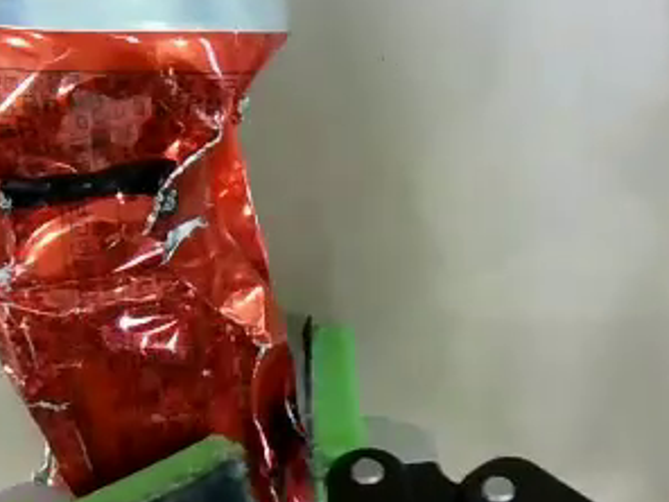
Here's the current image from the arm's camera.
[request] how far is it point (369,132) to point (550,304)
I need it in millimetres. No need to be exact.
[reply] around 58 mm
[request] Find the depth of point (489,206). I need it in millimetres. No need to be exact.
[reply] around 162 mm
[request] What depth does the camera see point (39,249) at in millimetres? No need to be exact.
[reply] around 102 mm
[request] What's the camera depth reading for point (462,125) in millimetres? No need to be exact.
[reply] around 154 mm
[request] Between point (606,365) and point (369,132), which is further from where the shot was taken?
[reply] point (606,365)
